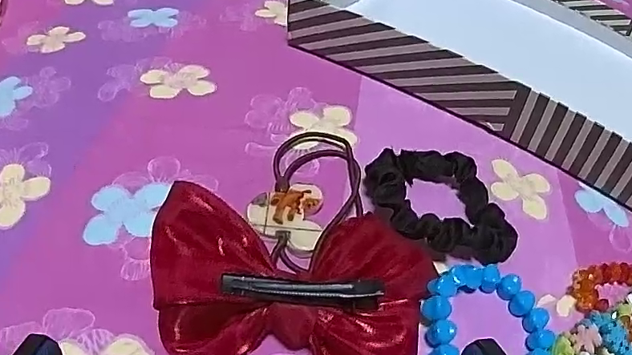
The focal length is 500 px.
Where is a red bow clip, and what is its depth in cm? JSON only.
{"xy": [362, 352], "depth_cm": 15.6}
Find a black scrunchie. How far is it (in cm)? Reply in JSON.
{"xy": [487, 240], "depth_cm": 19.0}
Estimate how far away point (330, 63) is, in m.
0.29
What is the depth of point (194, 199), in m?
0.18
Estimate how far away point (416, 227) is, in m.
0.19
